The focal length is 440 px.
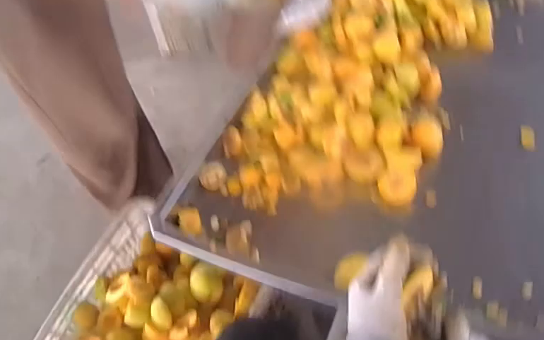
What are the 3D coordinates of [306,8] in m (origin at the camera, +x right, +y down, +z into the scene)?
(0.068, -0.331, 0.853)

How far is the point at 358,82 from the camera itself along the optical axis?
762 mm

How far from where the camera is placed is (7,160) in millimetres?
1387

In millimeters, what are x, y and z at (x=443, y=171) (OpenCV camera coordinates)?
(275, 4, 665)

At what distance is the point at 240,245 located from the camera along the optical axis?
64.4 cm

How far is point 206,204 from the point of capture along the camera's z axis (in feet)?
2.324

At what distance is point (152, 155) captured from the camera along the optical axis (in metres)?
1.044

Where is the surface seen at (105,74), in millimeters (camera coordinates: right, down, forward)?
(-304, -167, 735)

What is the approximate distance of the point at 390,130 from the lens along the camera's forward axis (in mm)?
683

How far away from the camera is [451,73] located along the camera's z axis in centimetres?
79.9

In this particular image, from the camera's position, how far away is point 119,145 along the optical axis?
92.5 centimetres

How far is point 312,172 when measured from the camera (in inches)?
27.19
